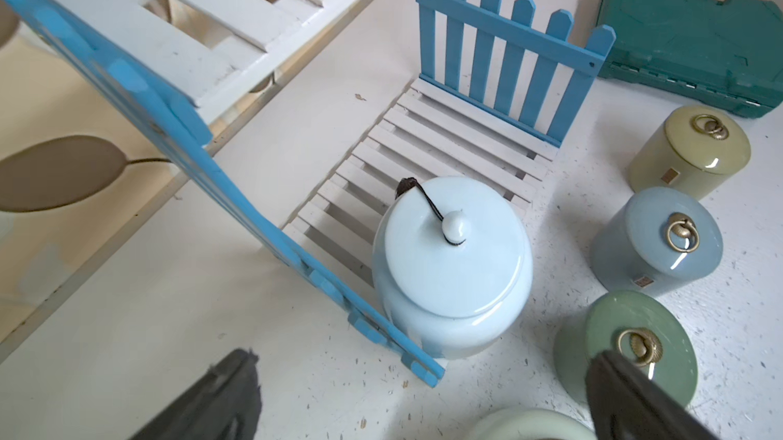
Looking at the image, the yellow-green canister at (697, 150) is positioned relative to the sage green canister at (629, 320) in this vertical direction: up.
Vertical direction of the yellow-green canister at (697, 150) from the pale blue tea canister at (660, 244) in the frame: up
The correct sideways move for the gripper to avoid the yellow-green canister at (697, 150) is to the left.
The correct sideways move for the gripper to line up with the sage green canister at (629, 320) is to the right.
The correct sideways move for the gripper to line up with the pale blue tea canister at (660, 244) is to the right.
